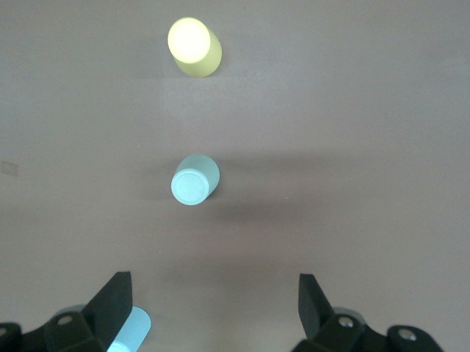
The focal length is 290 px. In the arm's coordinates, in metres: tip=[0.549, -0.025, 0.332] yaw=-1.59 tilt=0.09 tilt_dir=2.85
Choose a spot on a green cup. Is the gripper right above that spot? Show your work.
Green cup: at (195, 180)
Spot straight below the gripper: (233, 173)
Offset right in the image ≈ -0.052 m
Offset up in the image ≈ 0.006 m (measured parallel to the ground, though from here the point appears below the landing spot)
Image right, in the arm's axes = (cos(yaw), sin(yaw)) = (cos(-1.59), sin(-1.59)) = (-0.019, -1.000)
Image up, in the arm's axes = (-sin(yaw), cos(yaw)) = (1.000, -0.019)
Move = offset right * image right + offset up * image up = -0.052 * (-0.019, -1.000) + 0.006 * (1.000, -0.019) = (0.007, 0.052) m
Target = tip + move = (0.549, -0.025) + (0.007, 0.052) = (0.556, 0.027) m
Length of the move = sqrt(0.007^2 + 0.052^2) = 0.052 m
Lined up (within 0.02 m)? 0.052 >= 0.02, so no
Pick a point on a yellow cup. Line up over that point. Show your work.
Yellow cup: at (194, 46)
Spot straight below the gripper: (233, 173)
Offset right in the image ≈ -0.047 m
Offset up in the image ≈ 0.185 m
Image right, in the arm's axes = (cos(yaw), sin(yaw)) = (cos(-1.59), sin(-1.59)) = (-0.019, -1.000)
Image up, in the arm's axes = (-sin(yaw), cos(yaw)) = (1.000, -0.019)
Move = offset right * image right + offset up * image up = -0.047 * (-0.019, -1.000) + 0.185 * (1.000, -0.019) = (0.186, 0.043) m
Target = tip + move = (0.549, -0.025) + (0.186, 0.043) = (0.735, 0.018) m
Length of the move = sqrt(0.186^2 + 0.043^2) = 0.191 m
Lined up before the move (within 0.02 m)? 0.191 >= 0.02, so no
